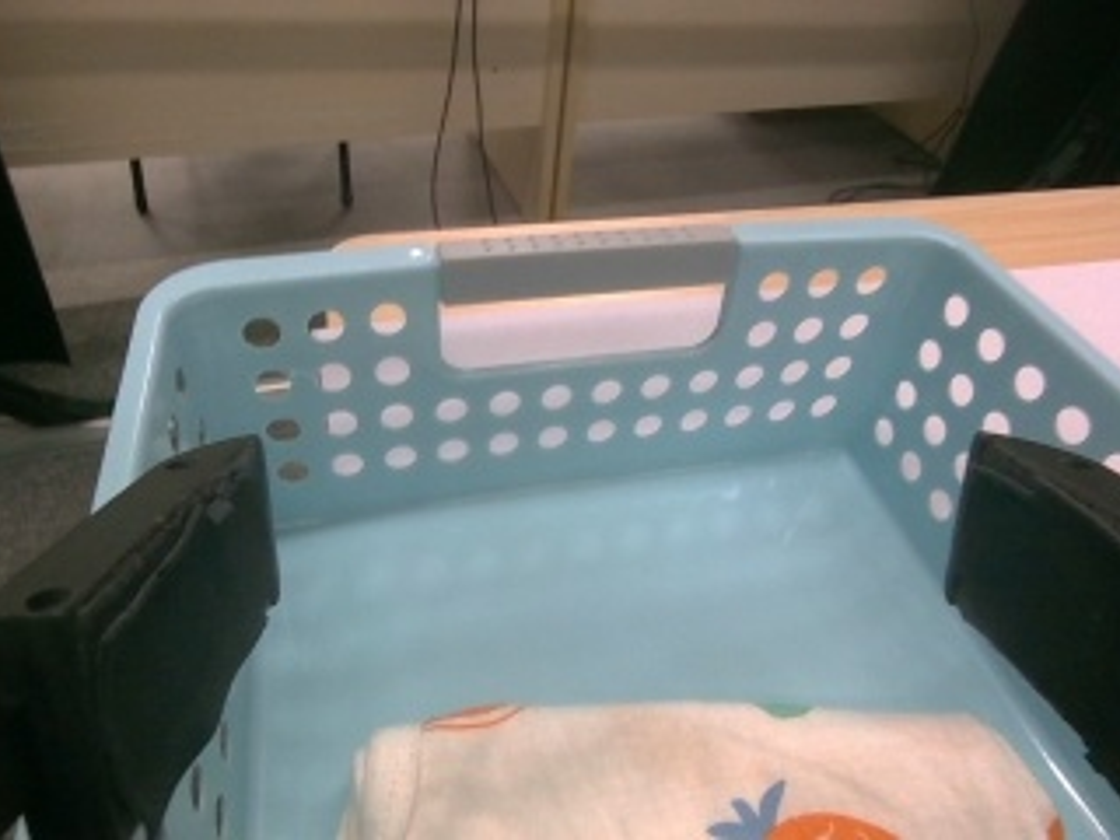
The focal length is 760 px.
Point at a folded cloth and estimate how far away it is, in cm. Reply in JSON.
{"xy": [698, 771], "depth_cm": 16.7}
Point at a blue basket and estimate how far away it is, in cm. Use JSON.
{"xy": [586, 278], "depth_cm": 19.8}
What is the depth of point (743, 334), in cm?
21.9
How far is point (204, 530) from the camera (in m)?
0.079
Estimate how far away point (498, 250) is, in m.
0.190
